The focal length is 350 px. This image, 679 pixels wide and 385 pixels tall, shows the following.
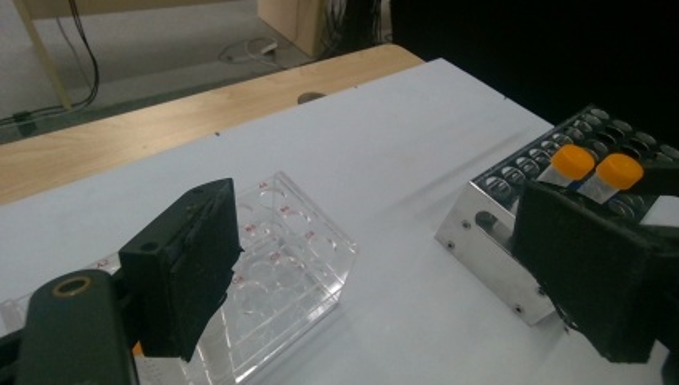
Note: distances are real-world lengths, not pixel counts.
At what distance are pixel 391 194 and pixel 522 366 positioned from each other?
0.574 ft

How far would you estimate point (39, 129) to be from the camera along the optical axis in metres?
1.26

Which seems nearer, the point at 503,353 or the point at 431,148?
the point at 503,353

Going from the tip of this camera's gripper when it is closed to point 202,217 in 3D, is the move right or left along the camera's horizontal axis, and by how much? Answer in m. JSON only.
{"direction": "left", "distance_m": 0.040}

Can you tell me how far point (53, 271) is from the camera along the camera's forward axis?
0.785 ft

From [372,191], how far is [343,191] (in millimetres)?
29

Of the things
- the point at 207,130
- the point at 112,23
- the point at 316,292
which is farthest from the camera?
the point at 112,23

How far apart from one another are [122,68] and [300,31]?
89.9 cm

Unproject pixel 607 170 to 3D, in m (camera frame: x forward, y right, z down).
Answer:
(0.210, 0.164, -0.013)

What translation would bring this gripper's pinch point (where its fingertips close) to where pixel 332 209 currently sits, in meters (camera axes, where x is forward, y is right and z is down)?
(0.207, -0.016, 0.013)

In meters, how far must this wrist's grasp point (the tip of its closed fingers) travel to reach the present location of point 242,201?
0.13

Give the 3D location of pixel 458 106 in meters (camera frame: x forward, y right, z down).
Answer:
(0.477, 0.164, -0.118)

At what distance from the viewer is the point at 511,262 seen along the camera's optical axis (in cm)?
26.1

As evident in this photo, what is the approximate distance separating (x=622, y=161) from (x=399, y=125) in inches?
9.56

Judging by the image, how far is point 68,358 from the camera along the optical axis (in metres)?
0.05

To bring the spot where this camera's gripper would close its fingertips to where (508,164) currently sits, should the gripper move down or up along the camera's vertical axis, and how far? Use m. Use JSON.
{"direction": "up", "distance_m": 0.025}

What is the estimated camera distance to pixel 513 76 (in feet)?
3.49

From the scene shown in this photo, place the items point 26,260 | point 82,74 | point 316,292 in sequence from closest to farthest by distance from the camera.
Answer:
point 316,292 → point 26,260 → point 82,74

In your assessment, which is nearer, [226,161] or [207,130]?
[226,161]

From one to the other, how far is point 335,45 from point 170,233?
178.9 cm

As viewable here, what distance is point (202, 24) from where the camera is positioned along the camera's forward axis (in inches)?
79.39

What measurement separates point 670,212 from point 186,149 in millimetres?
536

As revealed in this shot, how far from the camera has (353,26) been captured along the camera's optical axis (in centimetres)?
142.4

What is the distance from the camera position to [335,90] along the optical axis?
19.39 inches

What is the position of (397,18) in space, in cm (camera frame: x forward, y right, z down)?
(143.3, 24.3, -72.1)

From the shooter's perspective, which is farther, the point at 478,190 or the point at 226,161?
the point at 226,161

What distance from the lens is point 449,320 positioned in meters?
0.26
